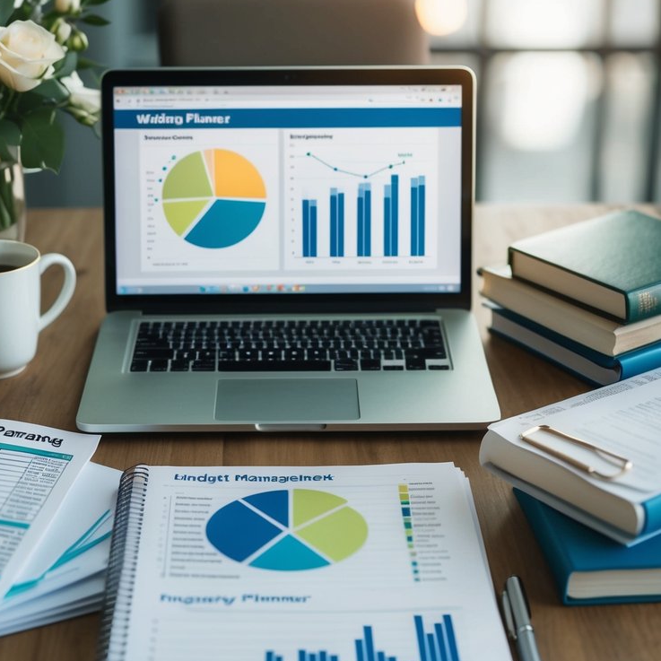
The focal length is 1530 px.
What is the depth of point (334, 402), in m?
1.07
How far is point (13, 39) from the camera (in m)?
1.13
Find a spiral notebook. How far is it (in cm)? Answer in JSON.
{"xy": [302, 643], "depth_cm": 83.8}
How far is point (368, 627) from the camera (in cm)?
84.9
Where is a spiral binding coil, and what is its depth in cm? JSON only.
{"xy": [114, 621], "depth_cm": 85.1}
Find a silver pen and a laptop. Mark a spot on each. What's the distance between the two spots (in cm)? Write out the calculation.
Silver pen: pixel (529, 655), depth ≈ 84.2 cm
Laptop: pixel (286, 253), depth ≈ 118.2 cm
Gap in the image plane ≈ 27.0 cm
Depth gap = 118.2 - 84.2 = 34.0 cm
Total distance = √(gap in the image plane² + depth gap²) = √(27.0² + 34.0²) = 43.4 cm
